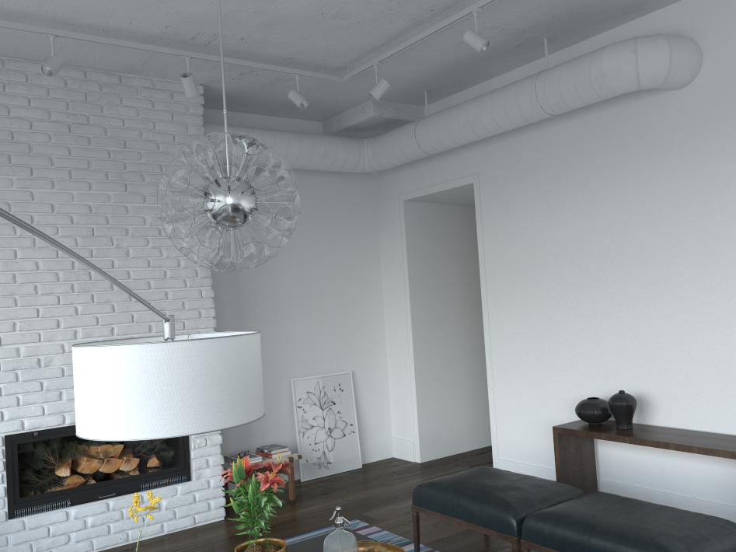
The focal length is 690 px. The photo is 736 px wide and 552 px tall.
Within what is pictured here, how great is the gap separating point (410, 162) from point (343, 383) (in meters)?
2.13

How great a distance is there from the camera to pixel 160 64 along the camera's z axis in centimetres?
472

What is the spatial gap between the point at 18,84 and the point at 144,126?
82cm

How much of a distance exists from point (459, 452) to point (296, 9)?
4.39 m

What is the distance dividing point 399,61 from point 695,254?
2.39 m

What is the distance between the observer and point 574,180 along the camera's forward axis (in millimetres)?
4842

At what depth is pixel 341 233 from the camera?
651 centimetres

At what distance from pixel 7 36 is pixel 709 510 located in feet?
16.5

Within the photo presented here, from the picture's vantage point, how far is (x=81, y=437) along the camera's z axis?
4.97 feet

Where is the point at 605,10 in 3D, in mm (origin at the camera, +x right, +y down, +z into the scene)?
(1469, -1644, 4247)

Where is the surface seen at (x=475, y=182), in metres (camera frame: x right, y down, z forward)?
(0.88, -0.77, 5.66)

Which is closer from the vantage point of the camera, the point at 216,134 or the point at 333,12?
the point at 216,134

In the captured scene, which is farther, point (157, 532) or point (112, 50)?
point (157, 532)

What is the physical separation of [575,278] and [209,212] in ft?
10.0

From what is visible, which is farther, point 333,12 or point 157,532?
point 157,532

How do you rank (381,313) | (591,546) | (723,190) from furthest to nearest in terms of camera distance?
(381,313) → (723,190) → (591,546)

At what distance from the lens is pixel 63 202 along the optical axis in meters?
4.57

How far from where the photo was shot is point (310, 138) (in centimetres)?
584

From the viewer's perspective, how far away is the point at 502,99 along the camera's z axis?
479 cm

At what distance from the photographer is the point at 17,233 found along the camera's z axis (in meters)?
4.39

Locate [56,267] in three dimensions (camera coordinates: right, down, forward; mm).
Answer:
(-2021, -58, 4505)

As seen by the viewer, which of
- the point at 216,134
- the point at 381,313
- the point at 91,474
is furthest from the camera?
the point at 381,313

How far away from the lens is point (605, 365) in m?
4.68
